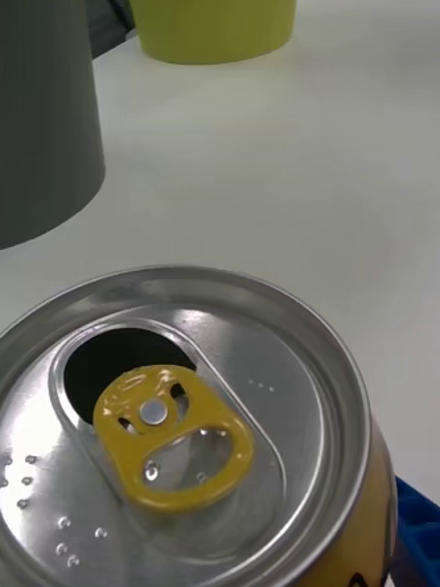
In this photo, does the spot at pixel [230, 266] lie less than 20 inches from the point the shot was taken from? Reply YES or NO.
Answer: YES
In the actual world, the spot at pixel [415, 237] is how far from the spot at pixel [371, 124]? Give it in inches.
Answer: 5.4 inches
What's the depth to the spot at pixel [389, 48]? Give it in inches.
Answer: 20.1 inches
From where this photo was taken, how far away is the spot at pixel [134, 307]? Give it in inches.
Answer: 3.3 inches
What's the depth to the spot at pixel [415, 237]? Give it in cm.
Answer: 29.8 centimetres
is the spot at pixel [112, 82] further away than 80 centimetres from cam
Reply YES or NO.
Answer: NO
